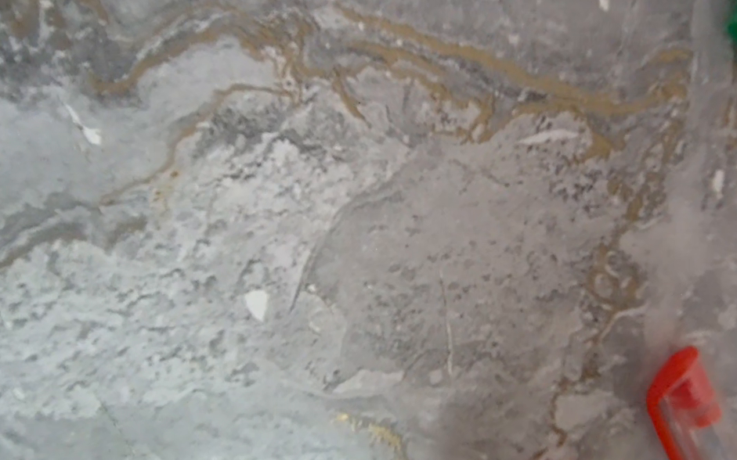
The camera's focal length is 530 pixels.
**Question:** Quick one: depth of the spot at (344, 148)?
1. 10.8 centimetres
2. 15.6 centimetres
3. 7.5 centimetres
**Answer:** 1.

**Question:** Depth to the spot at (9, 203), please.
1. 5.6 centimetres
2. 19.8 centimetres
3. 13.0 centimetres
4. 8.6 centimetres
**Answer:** 3.

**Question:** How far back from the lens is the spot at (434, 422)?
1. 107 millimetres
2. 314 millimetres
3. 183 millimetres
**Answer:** 1.

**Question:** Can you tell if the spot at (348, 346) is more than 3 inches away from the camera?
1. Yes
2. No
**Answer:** 1.

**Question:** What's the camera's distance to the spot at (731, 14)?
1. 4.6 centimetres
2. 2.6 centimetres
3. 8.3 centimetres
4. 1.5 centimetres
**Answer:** 3.

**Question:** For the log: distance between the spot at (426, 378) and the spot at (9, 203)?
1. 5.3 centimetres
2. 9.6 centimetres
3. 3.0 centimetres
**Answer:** 2.

